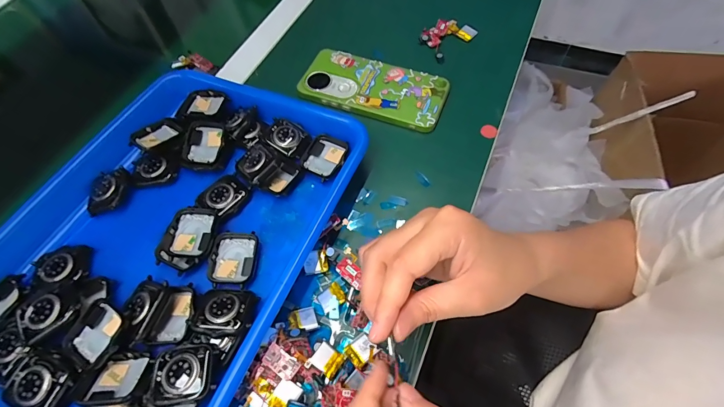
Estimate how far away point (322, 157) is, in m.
0.338
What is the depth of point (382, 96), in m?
0.397
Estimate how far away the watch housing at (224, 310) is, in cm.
26.7
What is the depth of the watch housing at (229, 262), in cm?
29.3
